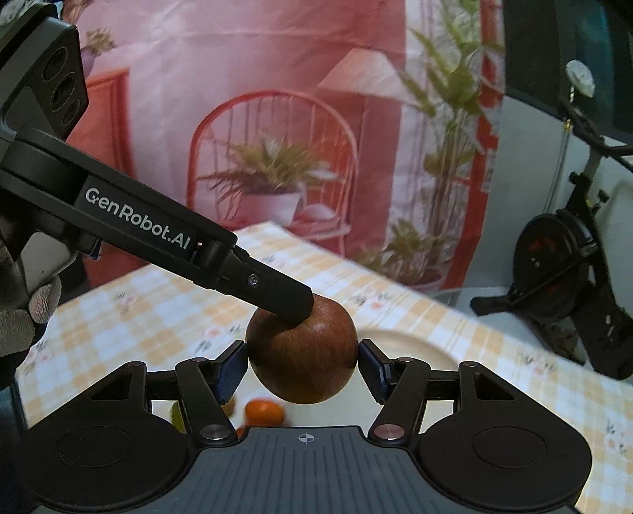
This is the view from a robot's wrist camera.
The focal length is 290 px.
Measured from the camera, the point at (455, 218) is 83cm away.
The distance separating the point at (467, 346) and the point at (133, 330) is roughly 45cm.
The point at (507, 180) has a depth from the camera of 107cm.
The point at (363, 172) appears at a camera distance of 71cm.
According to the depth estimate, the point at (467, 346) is 35cm from the camera.
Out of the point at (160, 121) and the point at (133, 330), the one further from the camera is the point at (160, 121).
